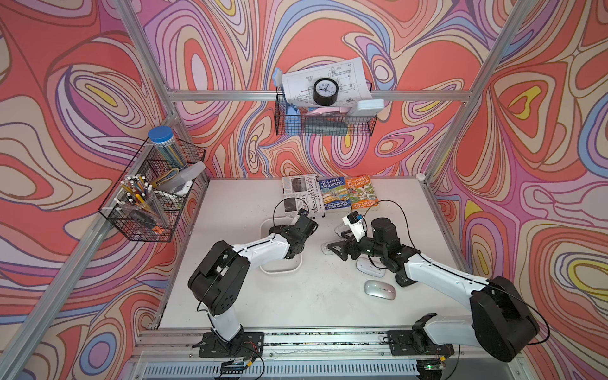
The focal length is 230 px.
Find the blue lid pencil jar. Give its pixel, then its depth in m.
(171, 153), 0.747 m
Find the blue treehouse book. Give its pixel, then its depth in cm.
(334, 191), 113.9 cm
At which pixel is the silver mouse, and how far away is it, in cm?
(381, 289), 84.2 cm
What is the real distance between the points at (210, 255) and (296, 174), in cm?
80.4
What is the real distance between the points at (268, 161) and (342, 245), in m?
0.642
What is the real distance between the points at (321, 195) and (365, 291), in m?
0.461
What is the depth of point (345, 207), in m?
1.068
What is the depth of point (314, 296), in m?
0.849
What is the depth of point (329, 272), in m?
0.908
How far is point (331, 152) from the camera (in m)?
1.152
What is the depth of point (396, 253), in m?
0.652
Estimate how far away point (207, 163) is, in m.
1.173
